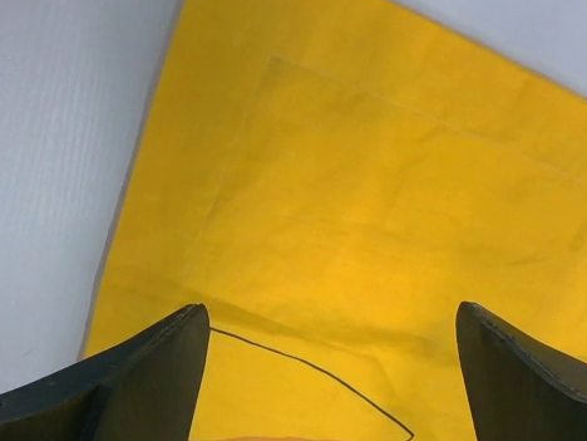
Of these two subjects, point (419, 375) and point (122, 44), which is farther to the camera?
point (419, 375)

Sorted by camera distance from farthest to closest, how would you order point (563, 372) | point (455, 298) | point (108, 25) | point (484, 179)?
point (455, 298)
point (484, 179)
point (108, 25)
point (563, 372)

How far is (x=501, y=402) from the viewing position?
10.3 centimetres

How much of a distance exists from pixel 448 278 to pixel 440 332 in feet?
0.13

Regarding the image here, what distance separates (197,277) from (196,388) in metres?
0.15

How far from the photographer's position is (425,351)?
0.31 m

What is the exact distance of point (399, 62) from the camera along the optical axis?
0.25 m

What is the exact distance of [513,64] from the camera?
0.26 m

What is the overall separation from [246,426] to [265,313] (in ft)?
0.28

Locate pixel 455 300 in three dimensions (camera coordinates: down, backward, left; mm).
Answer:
(51, -302, -103)

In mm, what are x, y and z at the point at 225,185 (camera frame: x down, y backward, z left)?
(-18, -261, 35)

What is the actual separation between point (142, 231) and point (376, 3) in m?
0.17

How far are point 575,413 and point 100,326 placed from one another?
26.0 cm

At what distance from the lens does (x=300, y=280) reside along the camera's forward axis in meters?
0.28

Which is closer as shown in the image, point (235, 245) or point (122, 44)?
point (122, 44)

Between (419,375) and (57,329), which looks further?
(419,375)

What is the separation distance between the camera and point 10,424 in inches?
2.40

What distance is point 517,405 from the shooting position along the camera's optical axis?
0.09m

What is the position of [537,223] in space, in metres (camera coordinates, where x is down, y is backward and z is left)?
(0.001, -0.290, -0.150)

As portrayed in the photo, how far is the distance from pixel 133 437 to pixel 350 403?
249 mm

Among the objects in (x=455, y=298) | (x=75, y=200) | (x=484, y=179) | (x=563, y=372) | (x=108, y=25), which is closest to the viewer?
(x=563, y=372)

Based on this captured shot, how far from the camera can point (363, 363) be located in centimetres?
31.0

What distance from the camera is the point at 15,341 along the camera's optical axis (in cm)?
27.8
